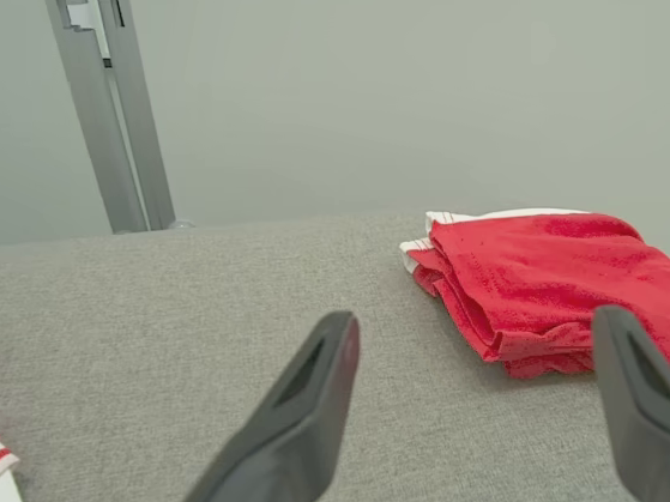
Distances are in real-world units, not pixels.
Between pixel (553, 367) and pixel (18, 464), the distance is 240 mm.
From the viewpoint, pixel (561, 104) is farther than pixel (482, 336) by approximately 467 mm.
In this image, the depth of pixel (18, 464) is roughly 266 mm.
Judging by eye, pixel (669, 427) is 72 mm from the camera.
Of the two, pixel (410, 256) and pixel (553, 367), the farther is pixel (410, 256).
